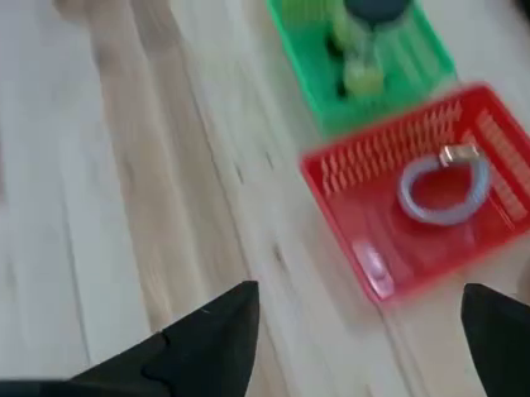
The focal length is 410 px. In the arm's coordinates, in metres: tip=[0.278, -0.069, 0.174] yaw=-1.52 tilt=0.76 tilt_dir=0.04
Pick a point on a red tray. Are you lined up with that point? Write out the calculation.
Red tray: at (402, 252)
Spot straight below the gripper: (334, 362)
Gap right in the image ≈ 0.052 m
Gap up in the image ≈ 0.078 m
Image right, in the arm's axes = (cos(yaw), sin(yaw)) = (cos(-1.52), sin(-1.52)) = (0.051, -0.999)
Image up, in the arm's axes = (-sin(yaw), cos(yaw)) = (0.999, 0.051)
Move = gap right × image right + gap up × image up = 0.052 × (0.051, -0.999) + 0.078 × (0.999, 0.051) = (0.081, -0.048) m
Goal = tip + move = (0.278, -0.069) + (0.081, -0.048) = (0.359, -0.117) m
Length of the move = √(0.081² + (-0.048)²) = 0.094 m
Lined up (within 0.02 m)? 0.094 ≥ 0.02, so no
